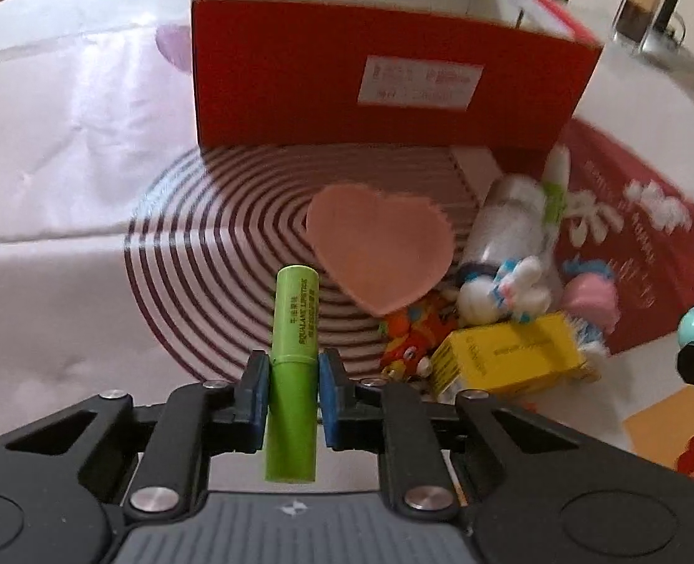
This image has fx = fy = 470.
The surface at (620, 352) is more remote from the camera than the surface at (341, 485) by 65 mm.
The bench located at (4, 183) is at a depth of 241 mm.
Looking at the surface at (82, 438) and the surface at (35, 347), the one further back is the surface at (35, 347).
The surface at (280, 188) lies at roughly 276 mm from the camera.
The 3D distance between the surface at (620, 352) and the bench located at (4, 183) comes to 407 mm.
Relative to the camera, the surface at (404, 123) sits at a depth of 304 mm.
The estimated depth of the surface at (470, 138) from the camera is 328 mm.
